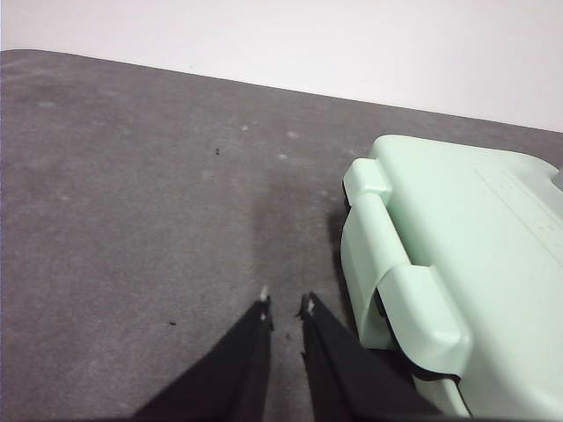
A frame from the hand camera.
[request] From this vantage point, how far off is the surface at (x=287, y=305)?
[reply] 11.0in
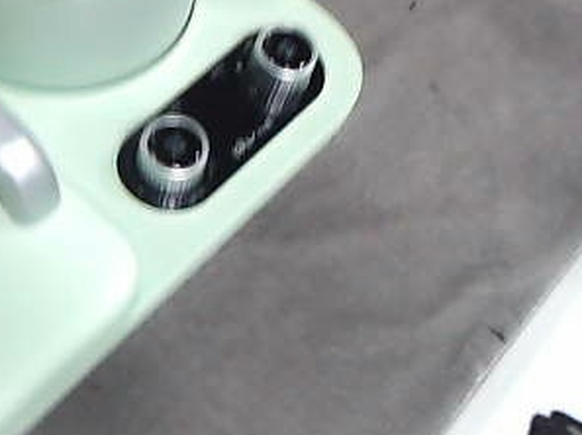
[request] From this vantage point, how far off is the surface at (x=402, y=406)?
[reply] 18.1in
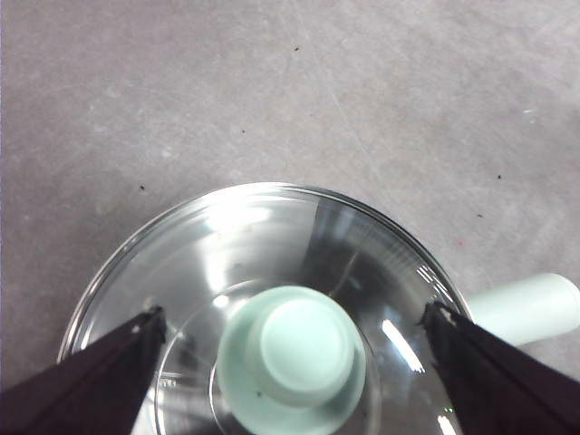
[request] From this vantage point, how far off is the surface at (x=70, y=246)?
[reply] 12.2in
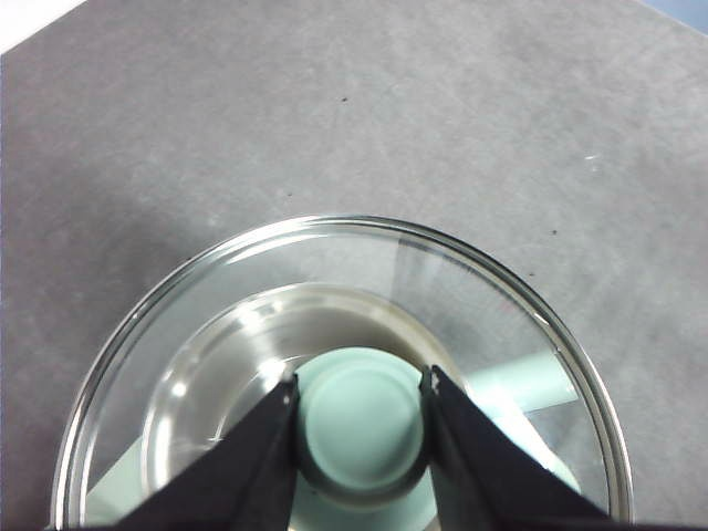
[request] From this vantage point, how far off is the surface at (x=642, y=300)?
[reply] 17.5in
